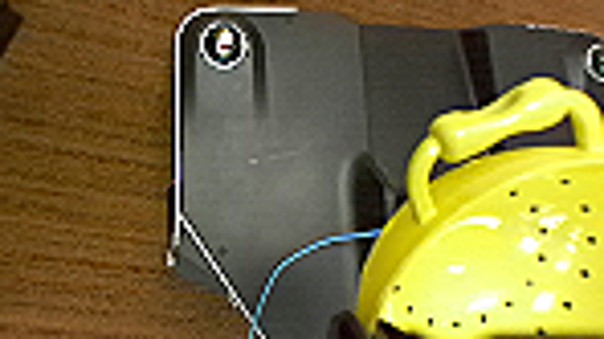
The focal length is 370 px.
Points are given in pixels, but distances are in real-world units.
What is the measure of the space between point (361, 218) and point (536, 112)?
330 millimetres

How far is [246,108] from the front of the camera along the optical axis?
0.441m

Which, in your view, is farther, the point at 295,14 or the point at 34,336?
the point at 34,336

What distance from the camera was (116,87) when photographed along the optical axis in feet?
1.705

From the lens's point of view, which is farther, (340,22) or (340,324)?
(340,22)

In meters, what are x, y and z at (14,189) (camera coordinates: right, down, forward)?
(-0.459, 0.033, 0.574)

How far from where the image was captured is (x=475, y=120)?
0.121 metres

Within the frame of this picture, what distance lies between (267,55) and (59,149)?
35.9cm

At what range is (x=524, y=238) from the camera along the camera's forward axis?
14.9 cm

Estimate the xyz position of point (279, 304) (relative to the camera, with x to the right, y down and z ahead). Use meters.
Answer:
(-0.025, 0.150, 0.411)

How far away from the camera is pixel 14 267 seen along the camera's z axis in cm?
57.9

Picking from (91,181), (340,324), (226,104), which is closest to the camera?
(340,324)

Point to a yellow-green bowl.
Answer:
(520,251)

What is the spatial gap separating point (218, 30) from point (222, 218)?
22.3 cm

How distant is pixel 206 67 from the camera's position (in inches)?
17.18

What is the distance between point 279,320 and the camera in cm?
40.8

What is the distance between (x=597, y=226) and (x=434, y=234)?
2.85 inches

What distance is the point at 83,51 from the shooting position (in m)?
0.544
